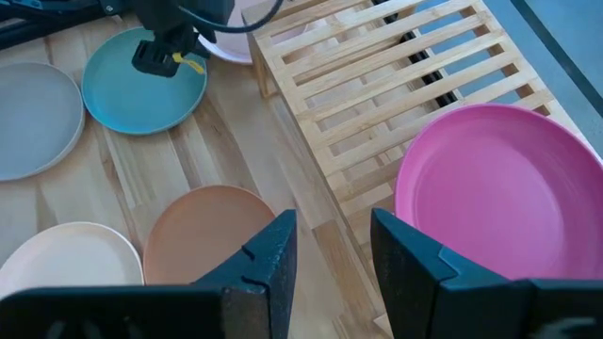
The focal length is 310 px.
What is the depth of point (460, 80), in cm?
31.3
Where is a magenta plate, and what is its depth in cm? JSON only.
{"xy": [499, 185], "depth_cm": 27.9}
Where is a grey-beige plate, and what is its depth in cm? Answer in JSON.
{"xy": [40, 97], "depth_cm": 47.1}
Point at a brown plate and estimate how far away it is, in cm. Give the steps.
Location: (214, 217)
Edge pixels: (144, 273), (250, 192)
Span in pixels = sqrt((250 - 144)**2 + (273 - 192)**2) = 133 px
Physical span ~ 17.4 cm
Depth = focal length * physical span / span in pixels = 310 * 17.4 / 133 = 40.6 cm
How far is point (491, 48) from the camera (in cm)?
32.8
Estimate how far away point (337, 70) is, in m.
0.311
